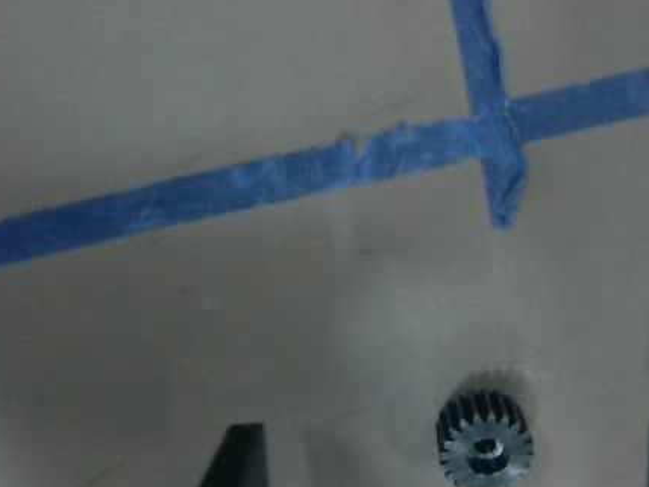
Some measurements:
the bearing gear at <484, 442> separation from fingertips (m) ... 0.007
